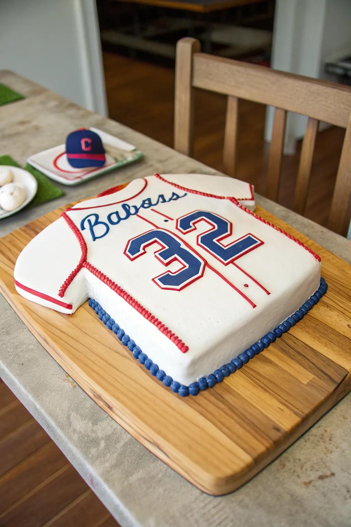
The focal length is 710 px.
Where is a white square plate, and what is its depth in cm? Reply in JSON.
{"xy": [77, 176], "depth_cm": 120.1}
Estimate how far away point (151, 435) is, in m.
0.80
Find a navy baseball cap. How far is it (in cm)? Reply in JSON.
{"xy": [84, 149], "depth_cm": 119.8}
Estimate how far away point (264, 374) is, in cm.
84.5
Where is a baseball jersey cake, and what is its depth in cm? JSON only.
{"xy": [176, 273], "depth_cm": 88.2}
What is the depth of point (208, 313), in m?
0.84
